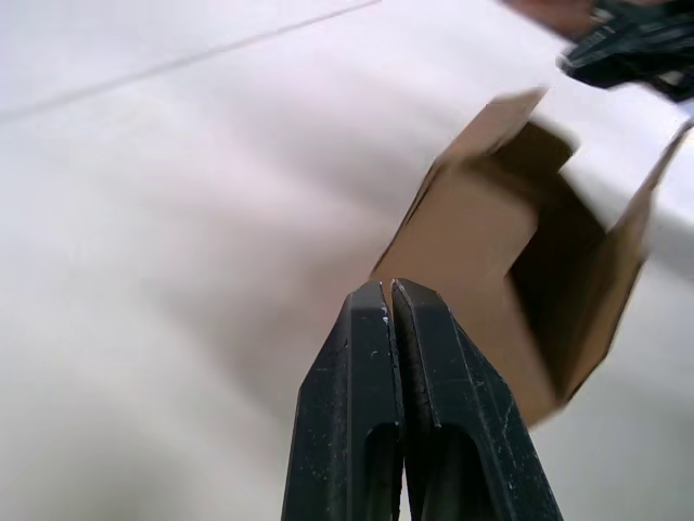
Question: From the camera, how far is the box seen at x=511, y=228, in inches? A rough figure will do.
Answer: 5 inches

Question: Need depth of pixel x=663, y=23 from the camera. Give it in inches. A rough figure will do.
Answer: 7 inches

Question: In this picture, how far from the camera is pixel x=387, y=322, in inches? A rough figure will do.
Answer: 3 inches

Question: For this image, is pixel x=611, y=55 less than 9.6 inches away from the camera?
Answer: yes

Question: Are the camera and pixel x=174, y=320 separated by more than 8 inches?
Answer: no

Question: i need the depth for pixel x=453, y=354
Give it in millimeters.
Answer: 65 millimeters

